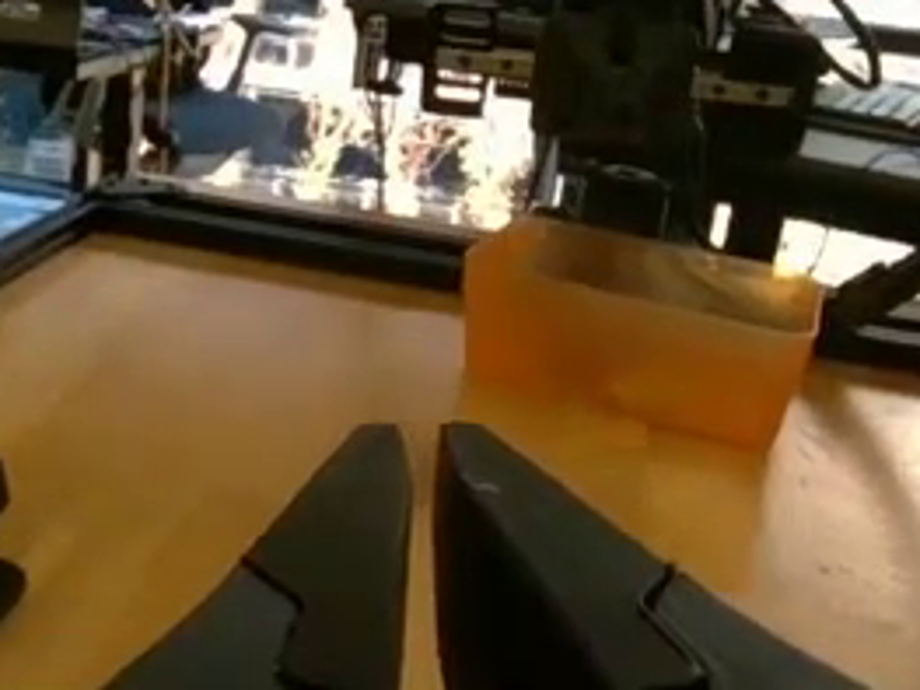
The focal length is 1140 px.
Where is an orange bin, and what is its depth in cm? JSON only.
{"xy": [648, 327], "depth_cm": 59.1}
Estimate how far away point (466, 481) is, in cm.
9.0
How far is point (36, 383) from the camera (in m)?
0.57
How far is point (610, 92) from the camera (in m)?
0.53
